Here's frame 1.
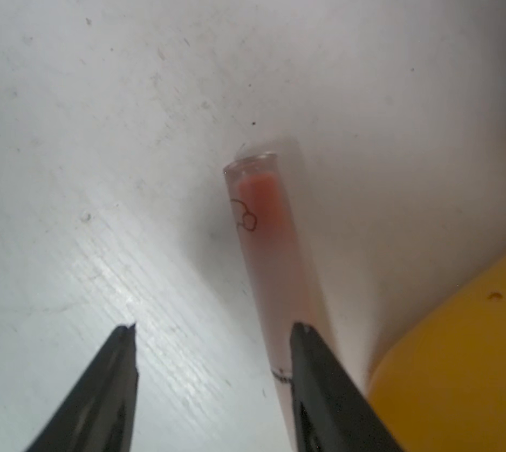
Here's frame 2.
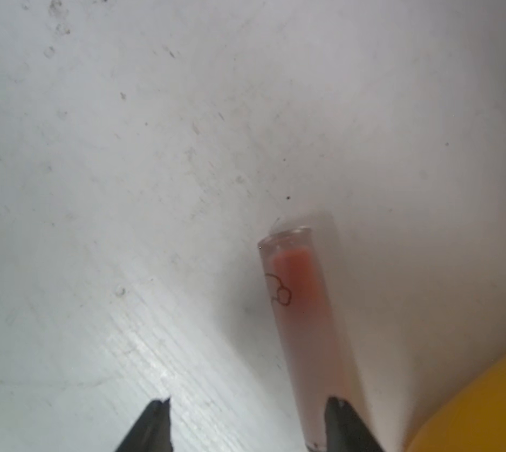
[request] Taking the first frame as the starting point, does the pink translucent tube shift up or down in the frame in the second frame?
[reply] down
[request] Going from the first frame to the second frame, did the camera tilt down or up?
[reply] up
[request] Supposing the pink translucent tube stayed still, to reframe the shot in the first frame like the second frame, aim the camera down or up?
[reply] up
